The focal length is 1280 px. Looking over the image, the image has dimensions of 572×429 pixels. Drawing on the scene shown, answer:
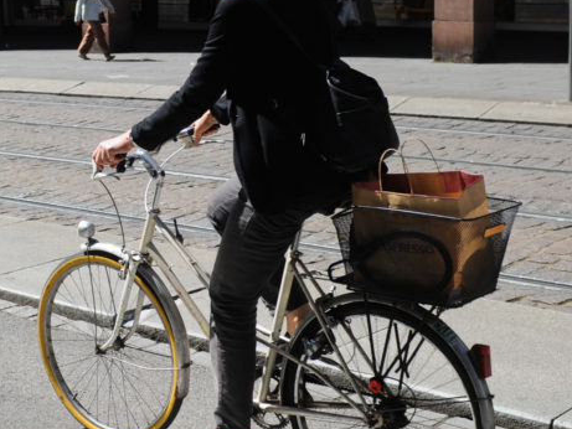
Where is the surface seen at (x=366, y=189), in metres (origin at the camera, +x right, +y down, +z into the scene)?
(0.25, -0.08, 3.93)

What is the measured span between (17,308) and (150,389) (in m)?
2.41

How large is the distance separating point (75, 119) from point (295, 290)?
11.2 m

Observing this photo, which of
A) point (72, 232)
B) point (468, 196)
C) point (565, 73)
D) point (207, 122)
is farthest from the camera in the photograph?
point (565, 73)

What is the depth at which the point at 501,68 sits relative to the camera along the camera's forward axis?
19.0 metres

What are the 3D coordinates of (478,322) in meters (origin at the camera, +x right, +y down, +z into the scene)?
(0.95, 0.54, 6.35)

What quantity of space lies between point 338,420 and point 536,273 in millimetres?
3486

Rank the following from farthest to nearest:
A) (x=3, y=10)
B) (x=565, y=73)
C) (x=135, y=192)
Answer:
(x=3, y=10) > (x=565, y=73) > (x=135, y=192)

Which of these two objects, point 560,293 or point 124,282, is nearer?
point 124,282

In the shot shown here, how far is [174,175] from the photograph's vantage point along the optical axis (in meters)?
11.3

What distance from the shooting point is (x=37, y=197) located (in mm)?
10335

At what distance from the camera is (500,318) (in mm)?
6425

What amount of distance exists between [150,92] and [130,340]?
40.7 ft

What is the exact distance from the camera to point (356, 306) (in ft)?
13.6

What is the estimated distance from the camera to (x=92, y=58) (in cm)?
2375

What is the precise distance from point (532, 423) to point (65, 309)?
1890 mm

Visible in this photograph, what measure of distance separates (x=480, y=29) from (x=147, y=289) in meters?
16.0

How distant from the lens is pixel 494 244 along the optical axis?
388cm

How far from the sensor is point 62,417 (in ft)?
17.5

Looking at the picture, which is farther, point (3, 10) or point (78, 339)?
point (3, 10)

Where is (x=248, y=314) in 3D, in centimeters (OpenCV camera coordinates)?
(-13, 34, 435)

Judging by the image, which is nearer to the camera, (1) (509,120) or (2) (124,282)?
(2) (124,282)

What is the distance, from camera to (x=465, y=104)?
47.8 ft
